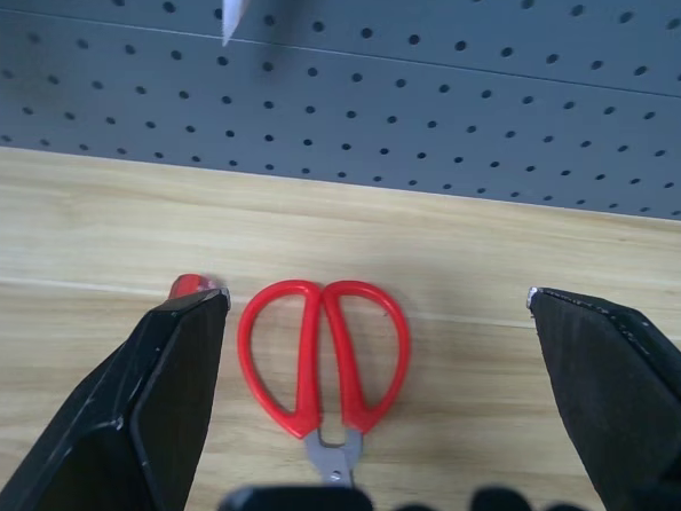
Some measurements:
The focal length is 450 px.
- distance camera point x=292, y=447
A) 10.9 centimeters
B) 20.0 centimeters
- B)
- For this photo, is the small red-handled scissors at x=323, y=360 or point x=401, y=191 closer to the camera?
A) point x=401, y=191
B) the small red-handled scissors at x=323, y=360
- B)
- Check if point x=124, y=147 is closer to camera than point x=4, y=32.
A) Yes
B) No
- B)
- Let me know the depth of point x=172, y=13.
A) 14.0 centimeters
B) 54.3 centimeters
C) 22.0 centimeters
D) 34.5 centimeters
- C)
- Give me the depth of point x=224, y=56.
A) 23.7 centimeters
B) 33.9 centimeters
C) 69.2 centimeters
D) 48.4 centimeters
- A)
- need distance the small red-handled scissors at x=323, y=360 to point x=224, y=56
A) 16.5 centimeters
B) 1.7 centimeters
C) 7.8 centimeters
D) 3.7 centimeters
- A)
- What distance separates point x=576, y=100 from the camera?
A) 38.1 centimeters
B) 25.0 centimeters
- B)
